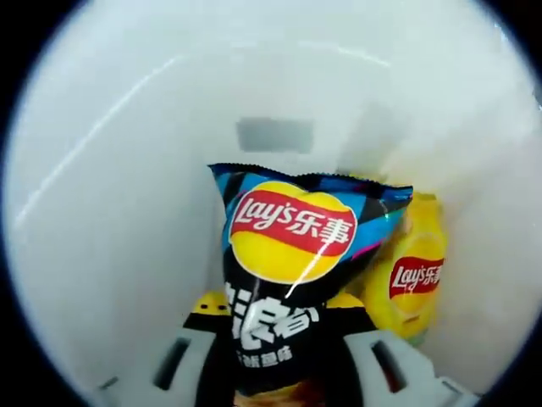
Input: From this vantage point, how far off is the spot at (266,111) (centimeters)? A rough figure will do. Number only.
Output: 9
Input: So is the spot at (430,209) further from the camera than 9 centimeters, would you say? Write 1 for yes and 0 for no.
Output: 1
Input: distance camera the spot at (423,151)
Report lengths in centimeters. A rough figure will do. Number only.
Output: 10
Input: What's the length of the vector from the spot at (358,110) to the spot at (307,205) (centimeters)? A rough figure will do. Number only.
Output: 6
Input: Range to the spot at (384,281) (centimeters)? A rough figure will do. Number only.
Output: 10
Input: am i right that the spot at (307,205) is further from camera than the spot at (264,114)
Write 1 for yes and 0 for no.
Output: 0
Input: Estimate the camera's range to the spot at (358,110). Report lengths in centimeters. A rough figure will do. Number only.
Output: 8
